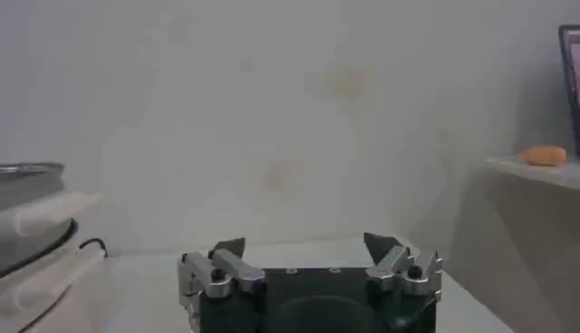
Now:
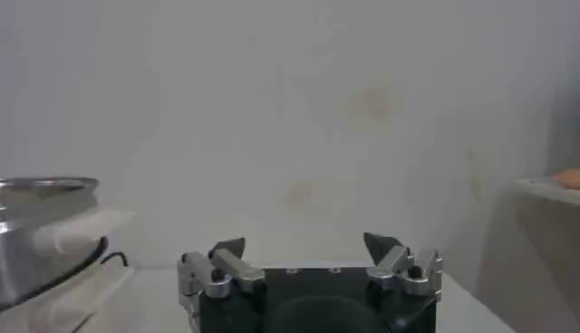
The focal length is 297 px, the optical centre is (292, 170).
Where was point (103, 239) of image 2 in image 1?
[73, 223]
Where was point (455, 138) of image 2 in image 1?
[428, 119]
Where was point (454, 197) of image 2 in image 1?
[427, 177]
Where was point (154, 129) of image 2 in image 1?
[126, 114]
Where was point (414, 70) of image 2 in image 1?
[388, 51]
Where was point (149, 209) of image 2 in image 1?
[125, 195]
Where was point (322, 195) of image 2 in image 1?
[299, 177]
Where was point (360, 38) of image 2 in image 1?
[334, 18]
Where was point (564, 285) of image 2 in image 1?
[527, 257]
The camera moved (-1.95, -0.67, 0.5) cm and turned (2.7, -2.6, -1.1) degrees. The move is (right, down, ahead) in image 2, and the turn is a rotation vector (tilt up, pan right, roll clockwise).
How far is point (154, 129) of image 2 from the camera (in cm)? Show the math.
In image 1: (126, 114)
Lens distortion: small
With the camera's turn undone = (126, 114) rotated by (-2.7, 2.6, 1.1) degrees = (145, 127)
Shift in x = 145 - 154 = -9 px, too small to triangulate
Depth: about 56.3 cm
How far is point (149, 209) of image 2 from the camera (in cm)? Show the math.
In image 1: (125, 195)
Lens distortion: small
With the camera's turn undone = (125, 195) rotated by (-2.7, 2.6, 1.1) degrees = (141, 205)
Shift in x = 141 - 149 = -8 px, too small to triangulate
Depth: about 58.6 cm
